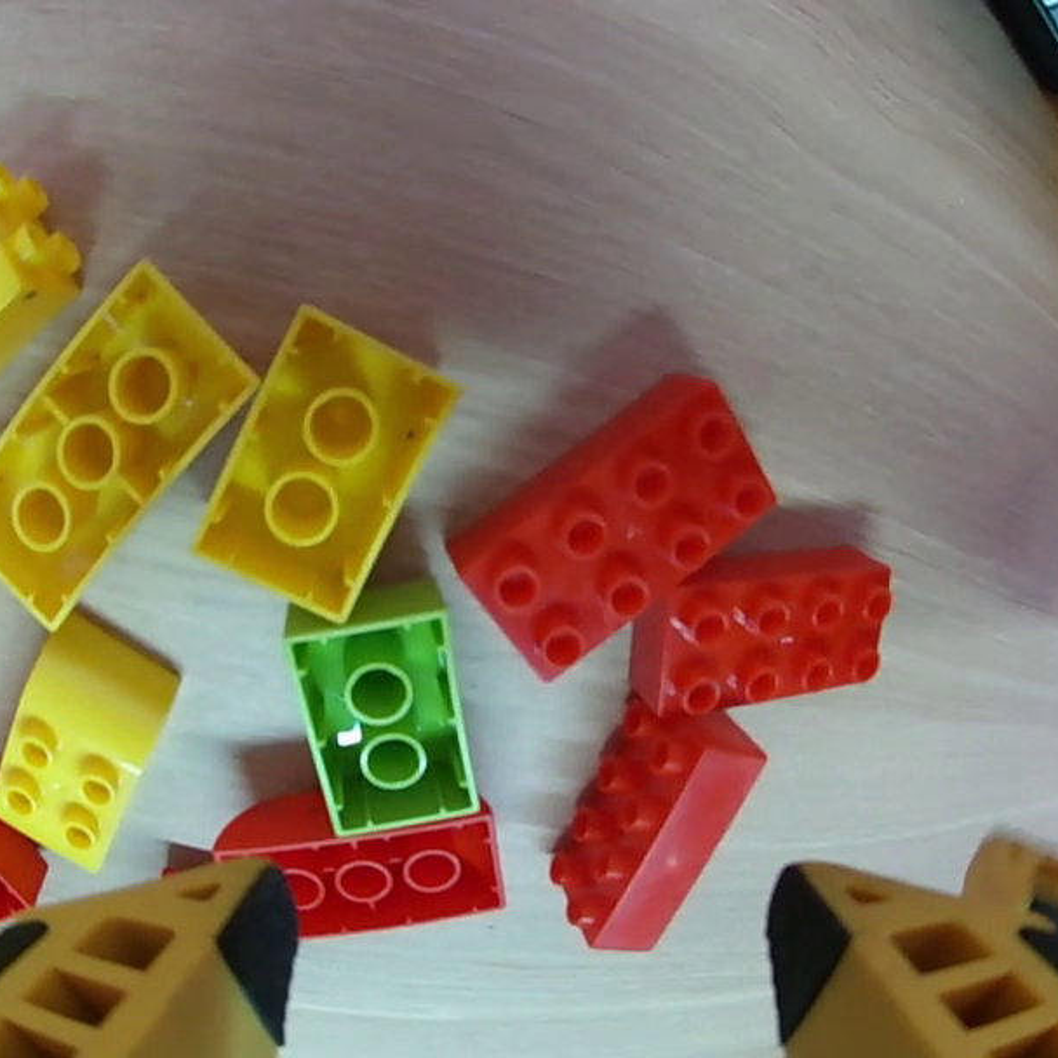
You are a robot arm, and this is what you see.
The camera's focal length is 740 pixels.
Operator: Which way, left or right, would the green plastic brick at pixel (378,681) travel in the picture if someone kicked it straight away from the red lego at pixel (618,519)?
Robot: Left.
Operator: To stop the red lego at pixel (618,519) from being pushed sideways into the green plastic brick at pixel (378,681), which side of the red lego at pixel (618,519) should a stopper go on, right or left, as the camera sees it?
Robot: Left.
